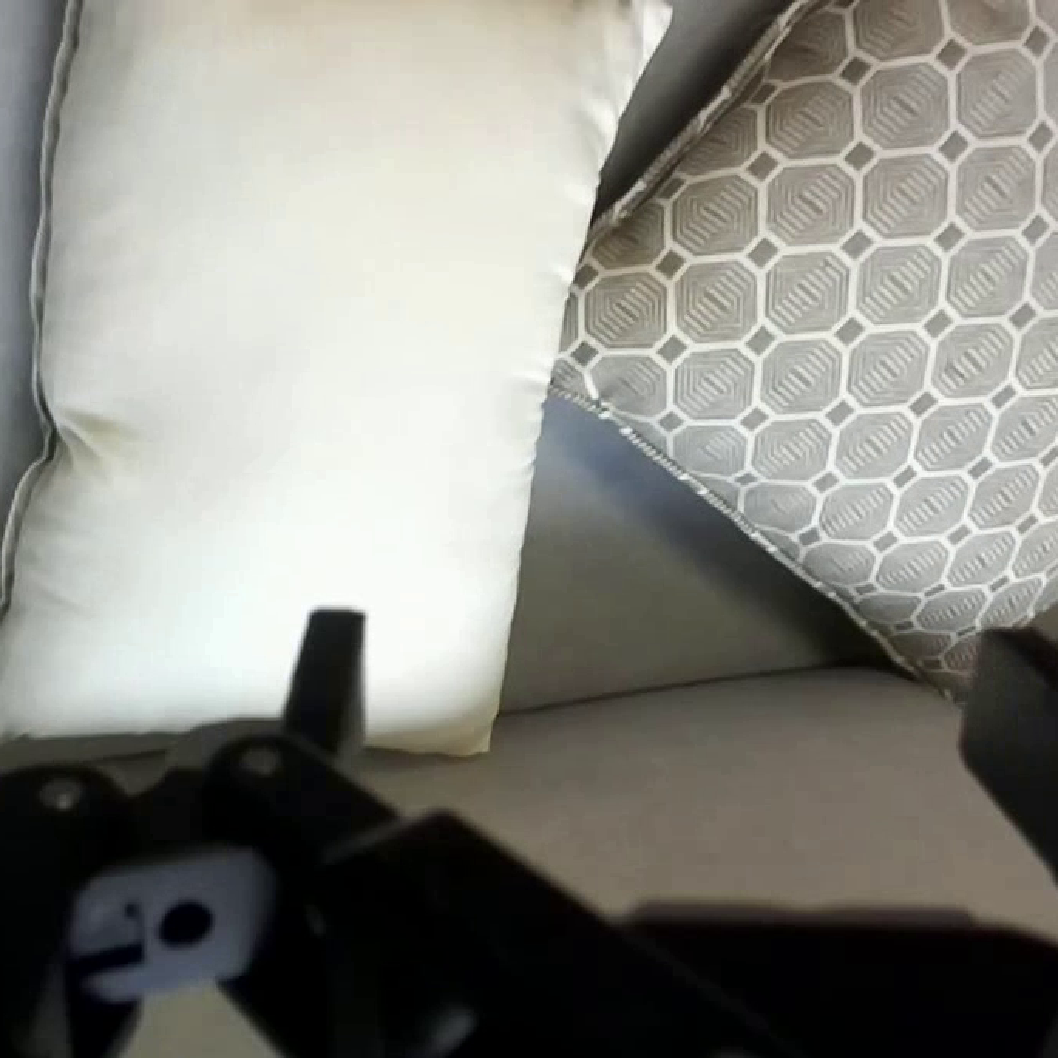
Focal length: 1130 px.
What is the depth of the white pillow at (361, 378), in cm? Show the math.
True span ≈ 23.7 cm
Endpoints: (37, 339), (544, 400)
Apparent span = √((544 - 37)² + (400 - 339)²) = 511 px
Depth = focal length × true span / apparent span = 1130 × 23.7 / 511 = 52.4 cm
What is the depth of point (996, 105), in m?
0.57
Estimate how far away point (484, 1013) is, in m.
0.08
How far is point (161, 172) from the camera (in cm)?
46.9
